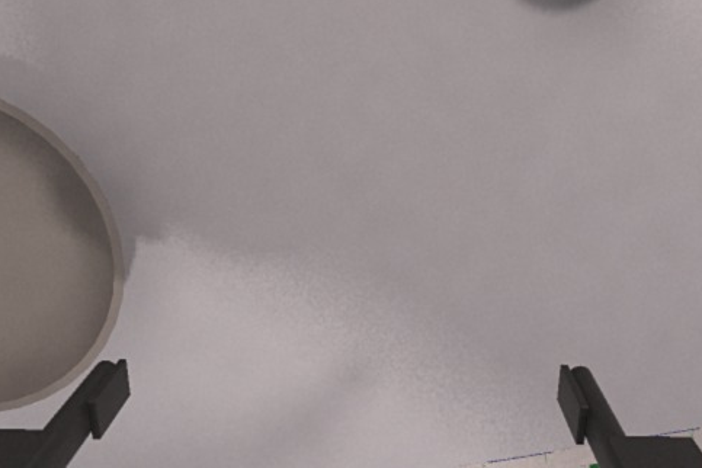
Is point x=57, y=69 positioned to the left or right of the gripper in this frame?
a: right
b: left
b
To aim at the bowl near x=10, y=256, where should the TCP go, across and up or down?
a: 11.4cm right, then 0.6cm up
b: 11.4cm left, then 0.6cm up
b
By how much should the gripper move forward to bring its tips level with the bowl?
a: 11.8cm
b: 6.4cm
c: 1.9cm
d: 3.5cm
b
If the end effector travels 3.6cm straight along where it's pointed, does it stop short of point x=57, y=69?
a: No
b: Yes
b
